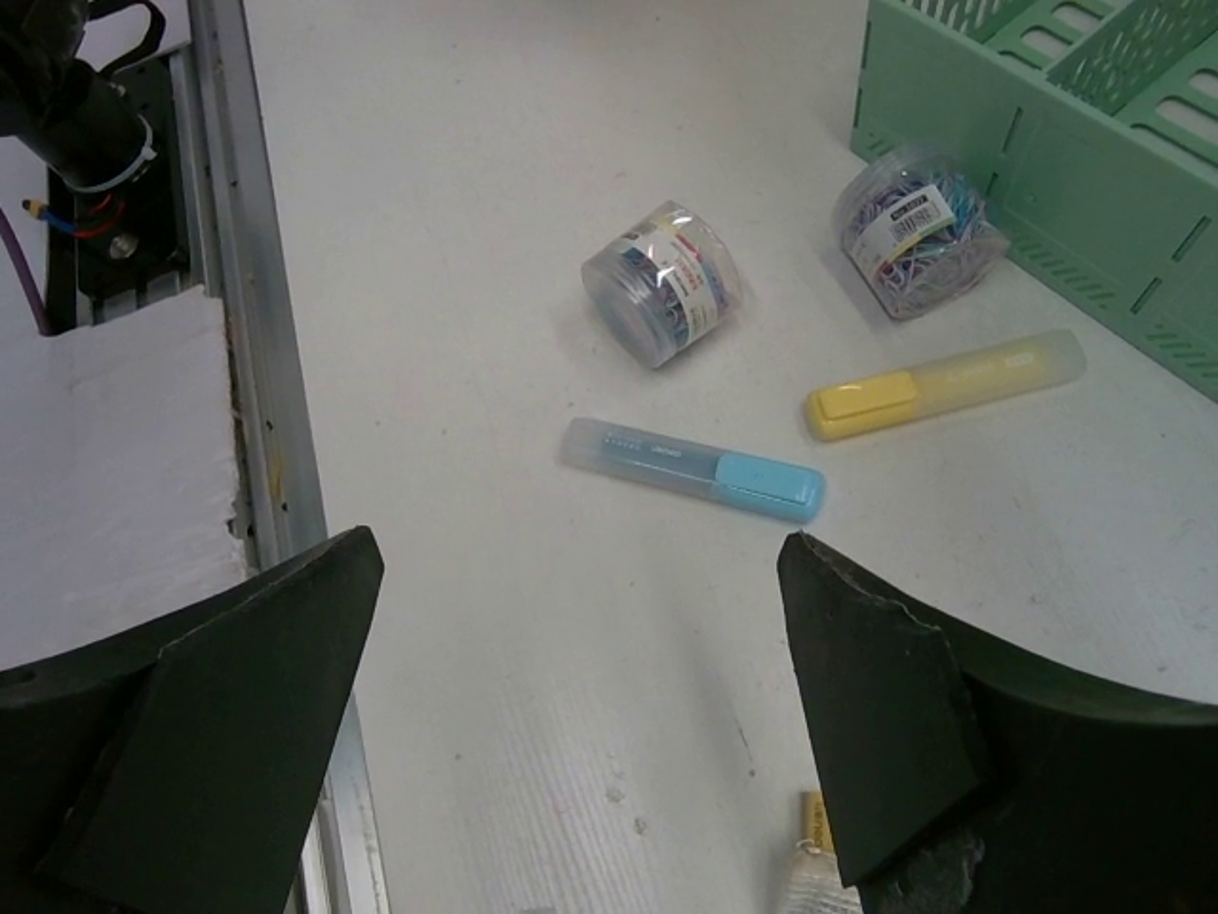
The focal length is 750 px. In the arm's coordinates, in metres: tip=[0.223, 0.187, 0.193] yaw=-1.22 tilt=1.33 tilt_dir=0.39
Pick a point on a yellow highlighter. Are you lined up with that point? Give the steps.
Yellow highlighter: pixel (1047, 360)
Where the gripper would land, going straight down: (663, 687)
Gap right in the image ≈ 0.171 m
Gap up in the image ≈ 0.130 m
Image right, in the arm's axes = (cos(yaw), sin(yaw)) = (cos(-1.22), sin(-1.22)) = (0.344, -0.939)
Image up, in the arm's axes = (-sin(yaw), cos(yaw)) = (0.939, 0.344)
Move = gap right × image right + gap up × image up = 0.171 × (0.344, -0.939) + 0.130 × (0.939, 0.344) = (0.181, -0.116) m
Target = tip + move = (0.223, 0.187) + (0.181, -0.116) = (0.404, 0.071) m
Distance to move = √(0.181² + (-0.116)²) = 0.215 m
Lined up (within 0.02 m)? 0.215 ≥ 0.02, so no
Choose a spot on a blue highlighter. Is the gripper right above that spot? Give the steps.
Blue highlighter: pixel (743, 480)
Where the gripper would land, going straight down: (663, 687)
Gap right in the image ≈ 0.038 m
Gap up in the image ≈ 0.083 m
Image right, in the arm's axes = (cos(yaw), sin(yaw)) = (cos(-1.22), sin(-1.22)) = (0.344, -0.939)
Image up, in the arm's axes = (-sin(yaw), cos(yaw)) = (0.939, 0.344)
Move = gap right × image right + gap up × image up = 0.038 × (0.344, -0.939) + 0.083 × (0.939, 0.344) = (0.091, -0.007) m
Target = tip + move = (0.223, 0.187) + (0.091, -0.007) = (0.314, 0.180) m
Distance to move = √(0.091² + (-0.007)²) = 0.091 m
Lined up (within 0.02 m)? 0.091 ≥ 0.02, so no
